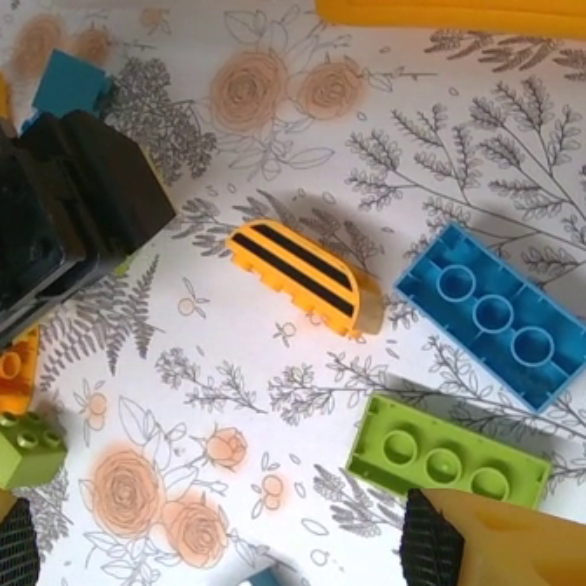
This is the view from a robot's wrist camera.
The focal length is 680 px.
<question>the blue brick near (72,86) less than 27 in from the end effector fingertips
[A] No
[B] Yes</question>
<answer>B</answer>
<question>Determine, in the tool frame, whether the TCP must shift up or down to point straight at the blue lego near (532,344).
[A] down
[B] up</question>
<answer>A</answer>
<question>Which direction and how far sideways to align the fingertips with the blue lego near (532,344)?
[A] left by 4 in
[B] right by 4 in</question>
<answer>B</answer>
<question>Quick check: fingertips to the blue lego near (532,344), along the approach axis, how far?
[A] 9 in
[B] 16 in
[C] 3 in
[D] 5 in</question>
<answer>D</answer>
